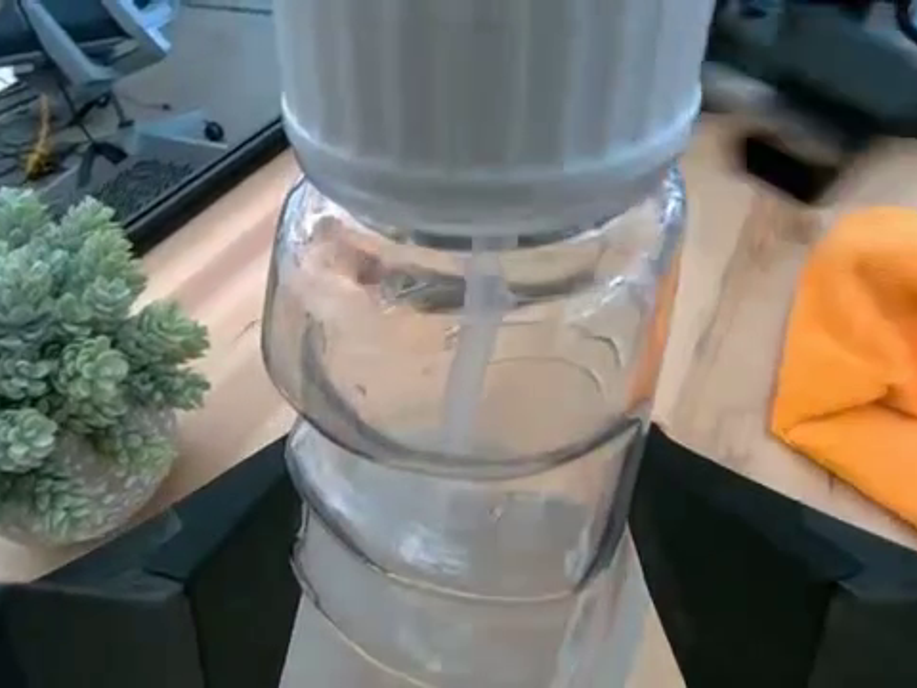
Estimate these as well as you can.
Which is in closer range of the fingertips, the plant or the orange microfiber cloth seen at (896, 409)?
plant

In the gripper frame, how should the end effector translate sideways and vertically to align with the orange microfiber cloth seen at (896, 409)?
7.4 inches right, then 2.1 inches down

